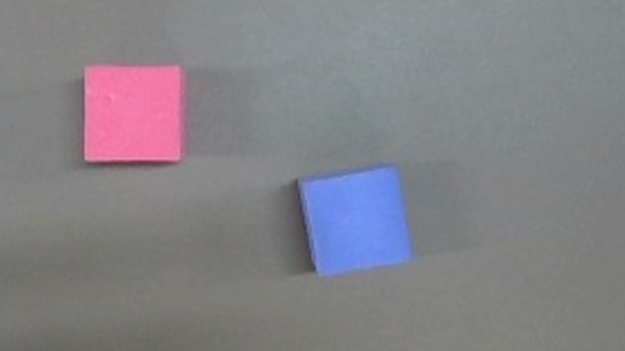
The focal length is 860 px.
Prompt: How far should the jaws open to grab the purple cube @ (352, 221)?
Response: ~6.2 centimeters

Prompt: How much distance separates the camera from the purple cube @ (352, 221)?
Response: ~53.6 centimeters

Prompt: Tell me how far into the scene the crimson cube @ (136, 112) sits, measured from the camera.
Response: ~53.4 centimeters

